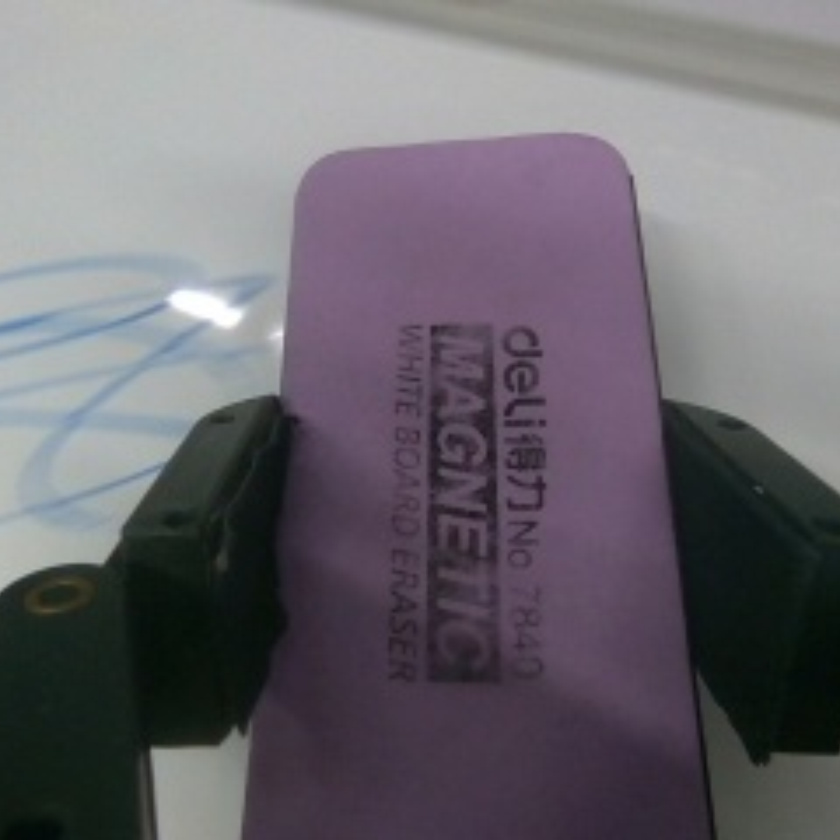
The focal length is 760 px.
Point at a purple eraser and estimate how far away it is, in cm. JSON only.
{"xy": [477, 708], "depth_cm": 7.7}
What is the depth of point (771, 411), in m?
0.124
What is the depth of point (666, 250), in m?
0.137
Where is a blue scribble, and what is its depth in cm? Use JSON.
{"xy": [120, 323], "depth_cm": 14.5}
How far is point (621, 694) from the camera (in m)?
0.076
